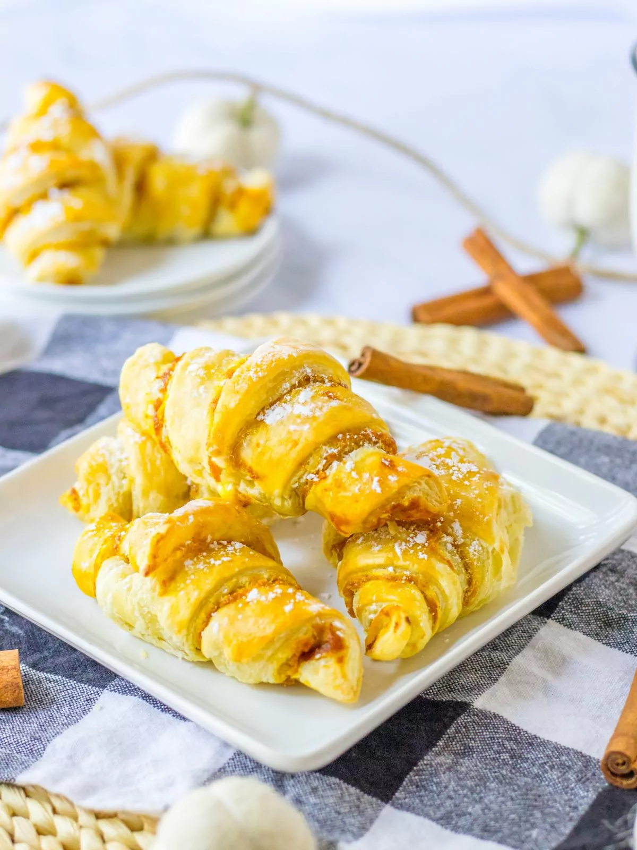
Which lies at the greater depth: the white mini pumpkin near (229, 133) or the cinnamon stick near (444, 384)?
white mini pumpkin
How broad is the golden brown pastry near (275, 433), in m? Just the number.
0.054
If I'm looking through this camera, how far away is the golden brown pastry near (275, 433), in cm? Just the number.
49.9
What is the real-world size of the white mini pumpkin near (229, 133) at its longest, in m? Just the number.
0.060
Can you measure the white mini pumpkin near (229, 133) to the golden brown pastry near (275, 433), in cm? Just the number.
43.2
